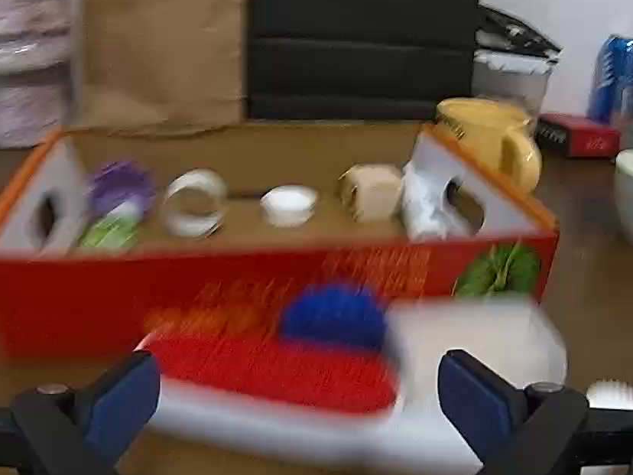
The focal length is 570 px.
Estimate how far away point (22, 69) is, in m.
0.578
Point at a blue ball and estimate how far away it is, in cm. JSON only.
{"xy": [333, 317], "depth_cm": 27.4}
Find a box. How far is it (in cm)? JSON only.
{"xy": [225, 290], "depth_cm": 28.6}
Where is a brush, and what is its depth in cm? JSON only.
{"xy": [271, 382], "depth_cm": 25.0}
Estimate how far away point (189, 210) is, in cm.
43.7
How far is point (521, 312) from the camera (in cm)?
28.5
